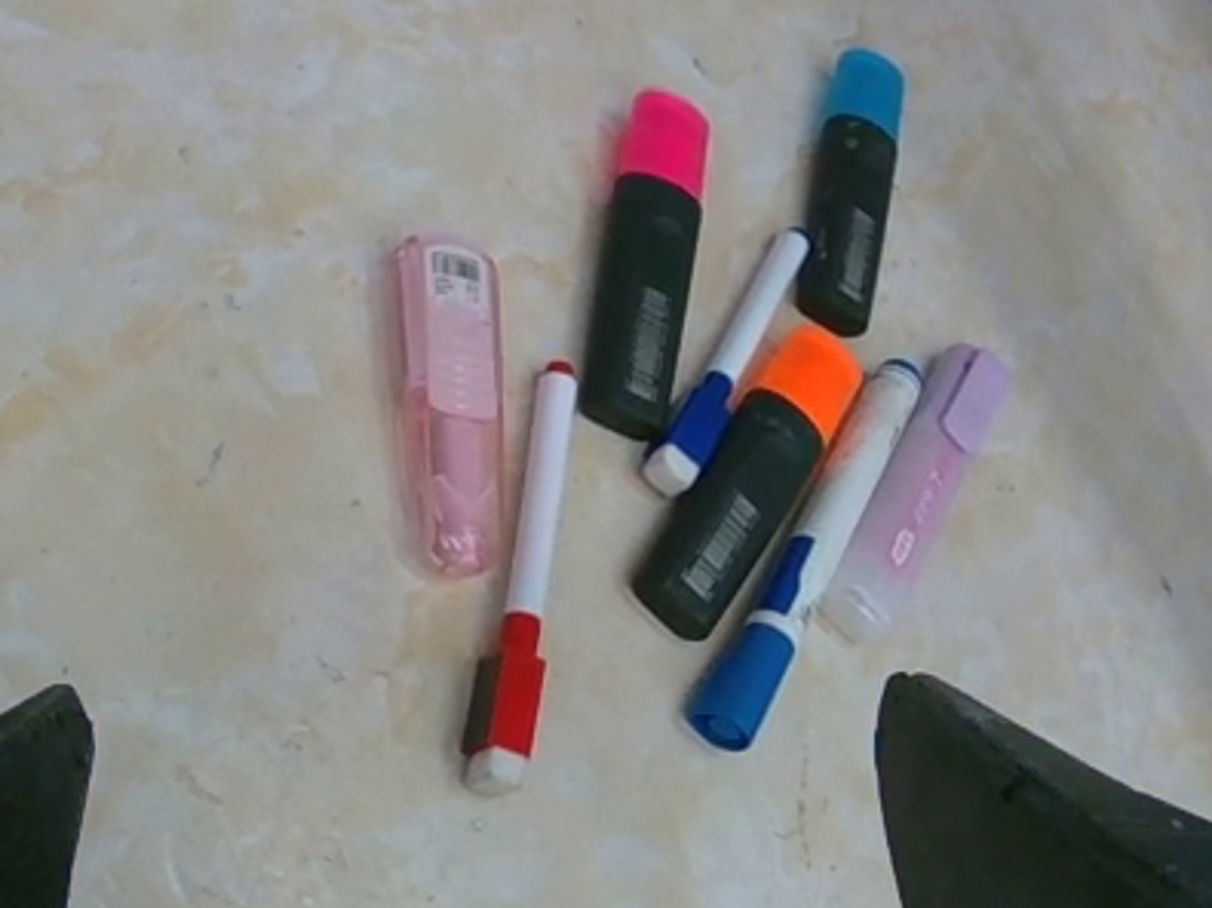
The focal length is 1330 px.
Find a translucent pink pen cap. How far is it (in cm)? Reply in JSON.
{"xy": [664, 136], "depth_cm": 37.2}
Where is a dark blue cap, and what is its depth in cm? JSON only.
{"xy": [734, 691], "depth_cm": 32.5}
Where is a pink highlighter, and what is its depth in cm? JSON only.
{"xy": [446, 277], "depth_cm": 32.2}
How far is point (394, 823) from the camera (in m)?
0.282
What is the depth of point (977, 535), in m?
0.410
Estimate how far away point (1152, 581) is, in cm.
44.9
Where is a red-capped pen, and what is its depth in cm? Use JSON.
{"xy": [510, 673], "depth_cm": 29.5}
